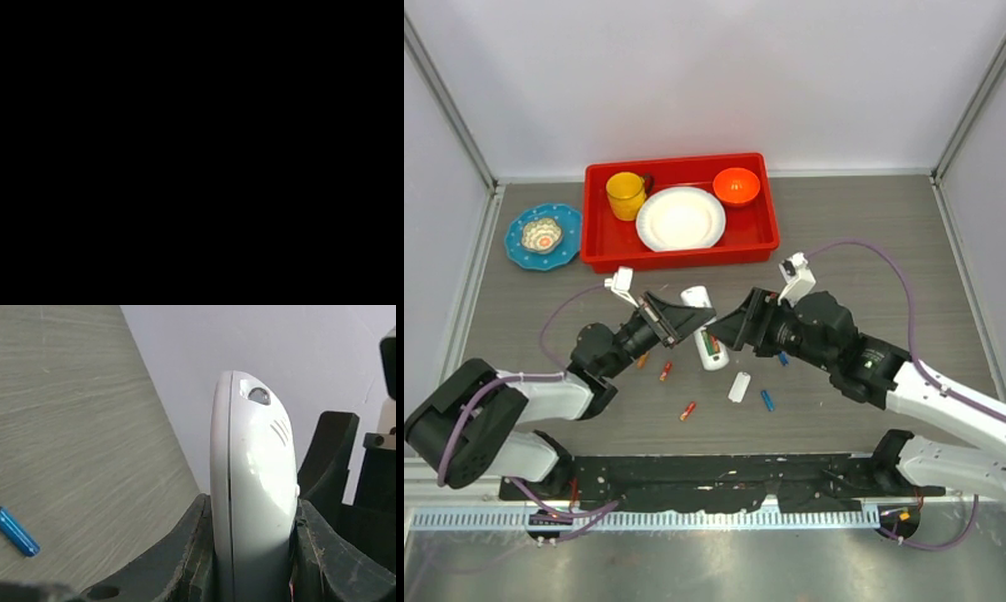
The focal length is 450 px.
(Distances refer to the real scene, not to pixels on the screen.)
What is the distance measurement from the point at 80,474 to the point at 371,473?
297 millimetres

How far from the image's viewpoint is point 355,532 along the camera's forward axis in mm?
227

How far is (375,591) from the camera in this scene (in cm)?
7.0

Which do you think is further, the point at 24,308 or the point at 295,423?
the point at 295,423

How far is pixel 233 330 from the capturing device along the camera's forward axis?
2.356 ft

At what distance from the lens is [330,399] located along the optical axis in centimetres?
70.6

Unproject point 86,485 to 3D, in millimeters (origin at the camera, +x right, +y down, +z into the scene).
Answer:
(-106, 31, 455)

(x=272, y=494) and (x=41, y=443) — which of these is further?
(x=41, y=443)

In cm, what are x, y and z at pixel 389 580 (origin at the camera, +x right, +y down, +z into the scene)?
(3.4, 2.3, 7.6)

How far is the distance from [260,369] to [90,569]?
436 millimetres

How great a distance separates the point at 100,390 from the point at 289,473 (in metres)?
0.481

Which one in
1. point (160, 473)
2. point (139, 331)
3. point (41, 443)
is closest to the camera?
point (41, 443)

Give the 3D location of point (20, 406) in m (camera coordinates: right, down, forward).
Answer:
(-0.149, -0.040, 0.408)

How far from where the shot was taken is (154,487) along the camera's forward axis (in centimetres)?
59.6

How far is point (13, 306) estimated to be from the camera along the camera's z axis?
45.3 cm

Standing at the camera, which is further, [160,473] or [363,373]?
[363,373]

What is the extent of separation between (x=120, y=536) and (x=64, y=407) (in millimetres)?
140

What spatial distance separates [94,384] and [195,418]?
0.795ft

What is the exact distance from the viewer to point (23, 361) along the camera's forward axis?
0.435 m

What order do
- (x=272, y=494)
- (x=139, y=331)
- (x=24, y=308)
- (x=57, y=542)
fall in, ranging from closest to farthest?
(x=272, y=494) → (x=57, y=542) → (x=24, y=308) → (x=139, y=331)

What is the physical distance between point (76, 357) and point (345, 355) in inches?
15.86

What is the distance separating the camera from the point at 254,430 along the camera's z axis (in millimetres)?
95

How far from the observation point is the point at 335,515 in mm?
234
